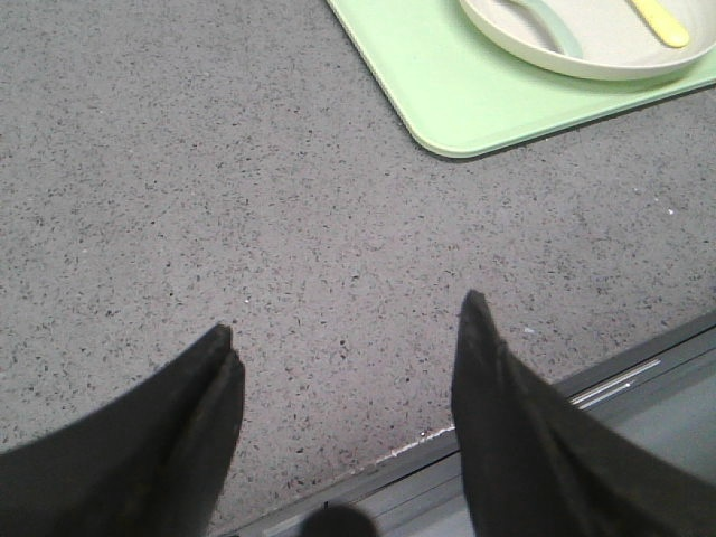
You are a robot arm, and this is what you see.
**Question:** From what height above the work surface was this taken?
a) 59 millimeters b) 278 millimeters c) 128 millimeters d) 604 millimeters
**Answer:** b)

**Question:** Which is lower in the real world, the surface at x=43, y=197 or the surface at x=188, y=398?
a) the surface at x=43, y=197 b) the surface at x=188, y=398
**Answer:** a)

